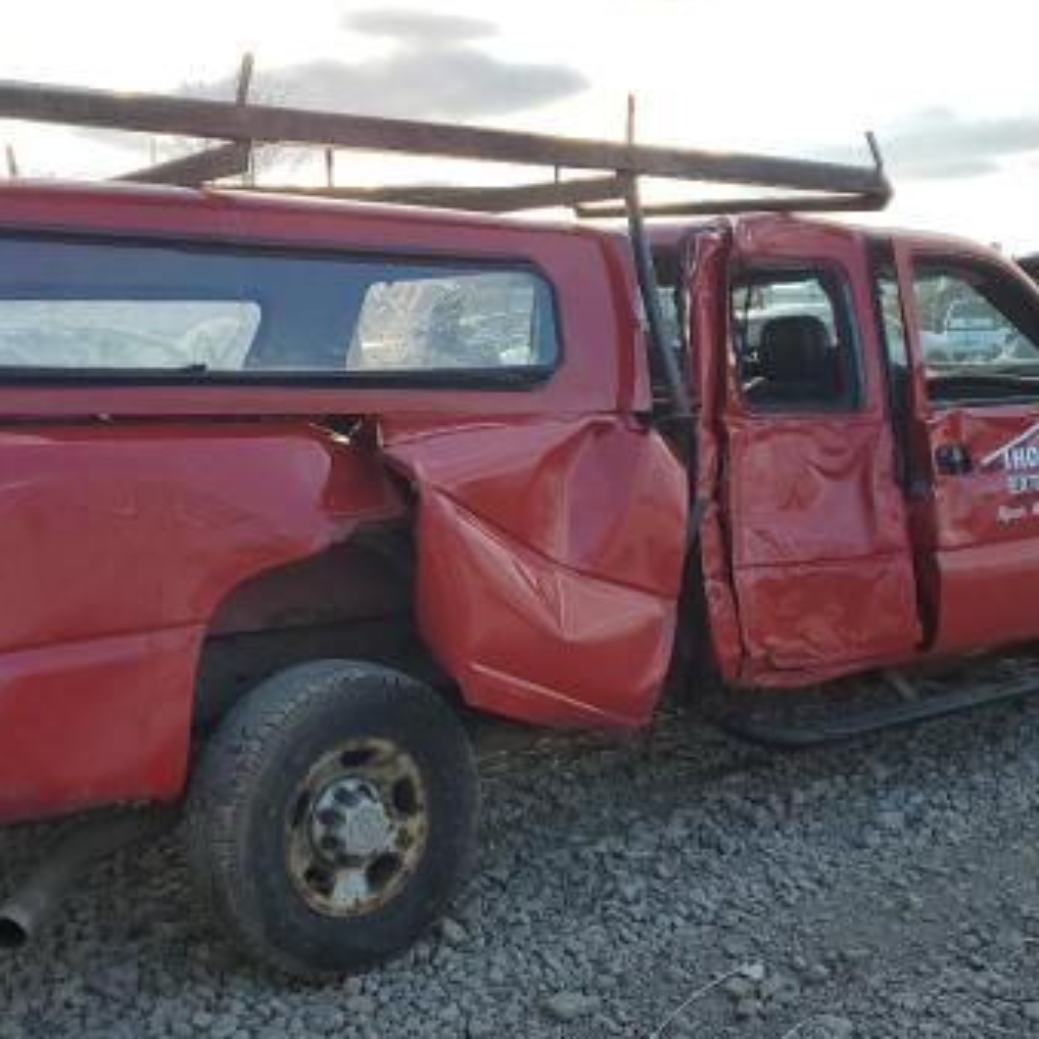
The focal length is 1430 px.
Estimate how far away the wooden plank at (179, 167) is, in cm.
401.6
